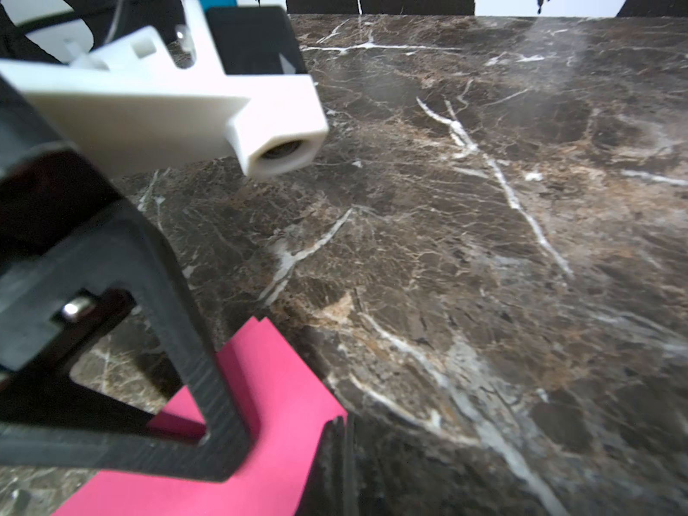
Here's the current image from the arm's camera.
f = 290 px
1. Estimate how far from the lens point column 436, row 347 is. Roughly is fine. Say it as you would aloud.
eleven centimetres
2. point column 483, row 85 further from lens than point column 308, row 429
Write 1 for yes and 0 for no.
1
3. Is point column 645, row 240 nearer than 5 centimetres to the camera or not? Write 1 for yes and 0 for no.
0
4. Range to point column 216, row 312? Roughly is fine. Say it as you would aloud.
fourteen centimetres
